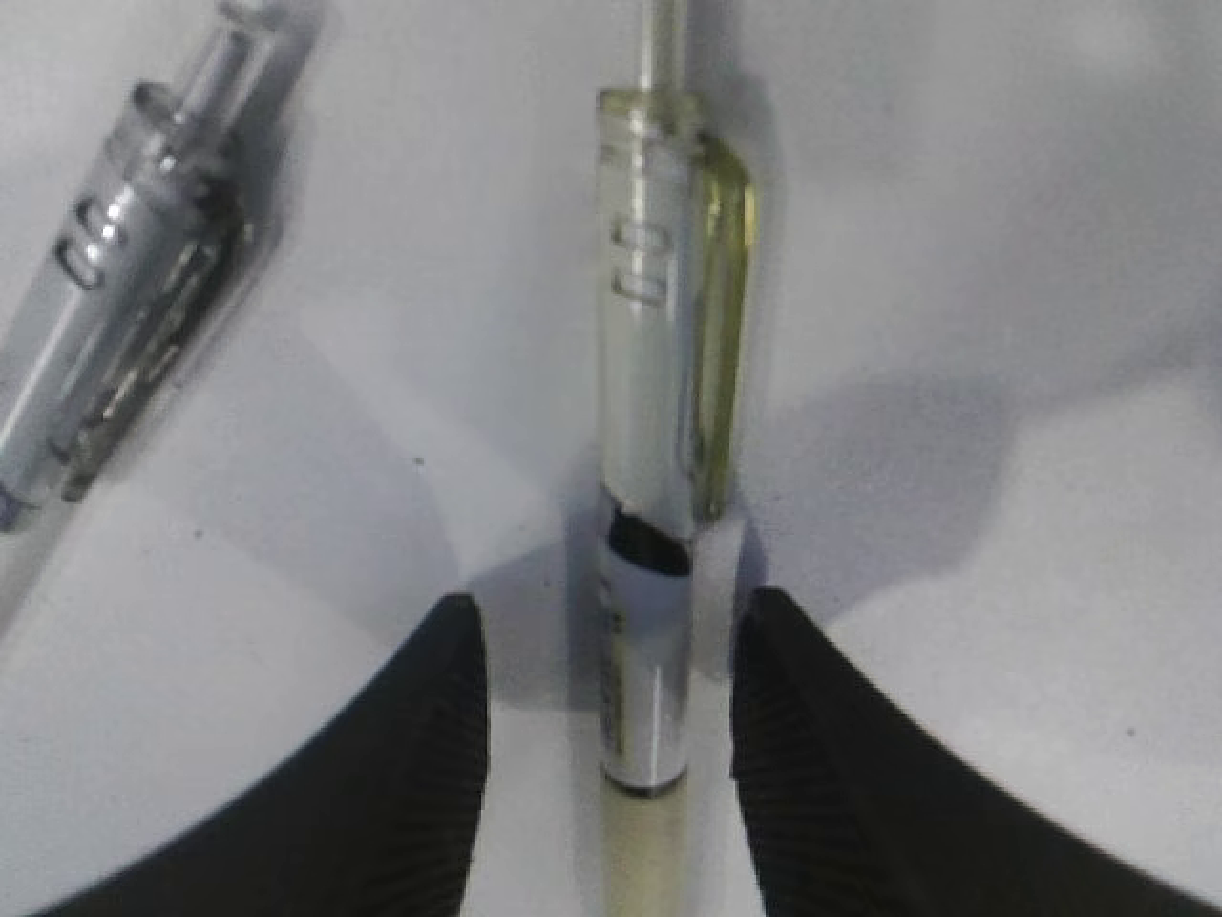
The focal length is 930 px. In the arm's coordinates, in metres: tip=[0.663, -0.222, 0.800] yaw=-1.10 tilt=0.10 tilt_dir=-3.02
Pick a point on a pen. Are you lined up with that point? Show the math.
Pen: pixel (149, 243)
Going straight down, the gripper lands at: (605, 618)
Error right in the picture ≈ -0.045 m
Error up in the picture ≈ 0.051 m
Picture right, in the arm's axes = (cos(yaw), sin(yaw)) = (cos(-1.10), sin(-1.10)) = (0.454, -0.891)
Picture up, in the arm's axes = (-sin(yaw), cos(yaw)) = (0.891, 0.454)
Move = error right × picture right + error up × picture up = -0.045 × (0.454, -0.891) + 0.051 × (0.891, 0.454) = (0.025, 0.063) m
Goal = tip + move = (0.663, -0.222) + (0.025, 0.063) = (0.688, -0.159) m
Length of the move = √(0.025² + 0.063²) = 0.068 m
Lined up (within 0.02 m)? 0.068 ≥ 0.02, so no
